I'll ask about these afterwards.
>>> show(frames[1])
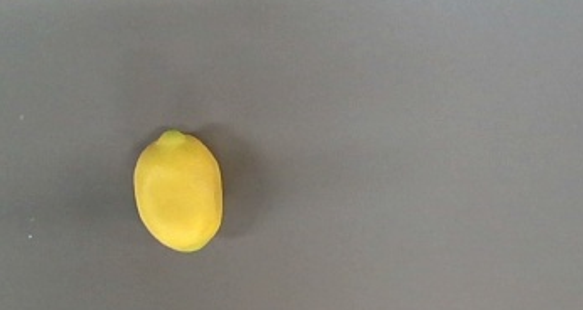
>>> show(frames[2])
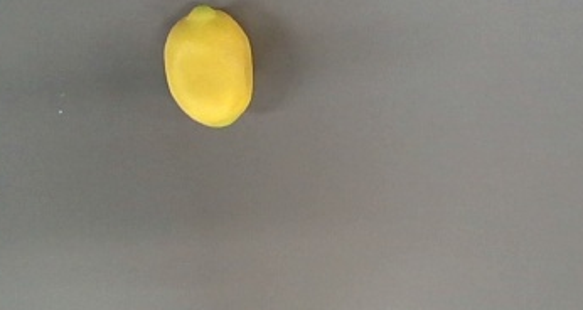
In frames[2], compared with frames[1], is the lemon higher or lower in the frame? higher
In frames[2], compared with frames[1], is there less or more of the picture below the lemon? more
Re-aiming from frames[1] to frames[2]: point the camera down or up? down
